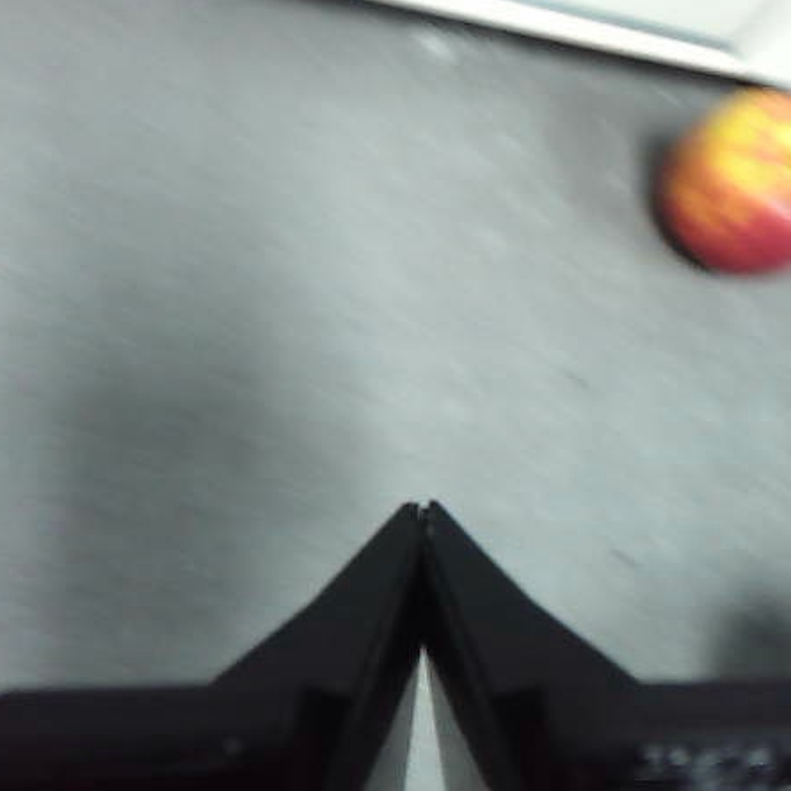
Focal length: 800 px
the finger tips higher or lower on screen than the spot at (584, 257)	lower
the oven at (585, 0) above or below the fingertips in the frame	above
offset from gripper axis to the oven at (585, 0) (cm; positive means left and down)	(-7.1, -9.7)
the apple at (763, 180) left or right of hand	right
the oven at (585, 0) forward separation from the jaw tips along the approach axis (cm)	26.8
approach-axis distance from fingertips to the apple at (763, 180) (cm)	21.2
